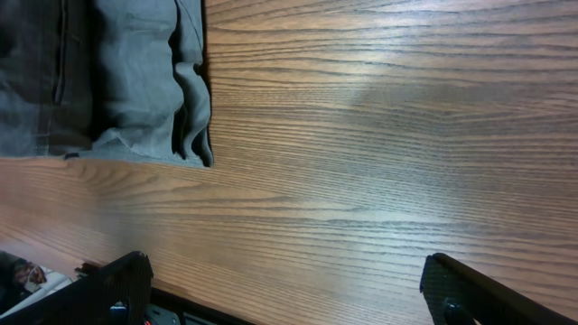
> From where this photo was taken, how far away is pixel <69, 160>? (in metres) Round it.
0.44
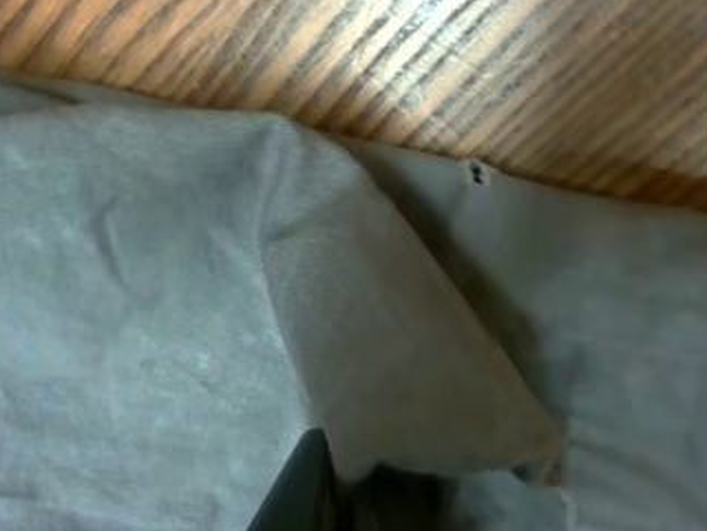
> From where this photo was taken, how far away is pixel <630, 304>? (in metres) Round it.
0.12
